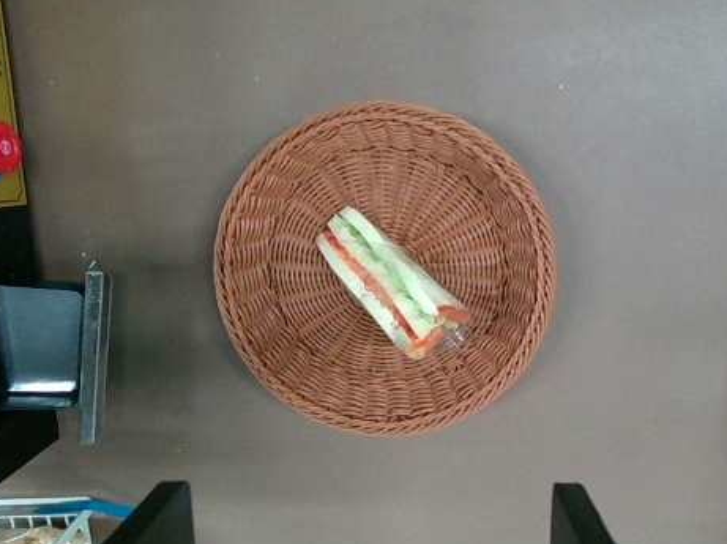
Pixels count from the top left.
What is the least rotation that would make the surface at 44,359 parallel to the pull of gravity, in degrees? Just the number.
66
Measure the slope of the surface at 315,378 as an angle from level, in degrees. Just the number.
55
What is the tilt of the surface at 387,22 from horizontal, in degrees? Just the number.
0
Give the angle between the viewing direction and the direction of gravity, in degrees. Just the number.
14
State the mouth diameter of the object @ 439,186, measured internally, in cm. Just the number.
27.3
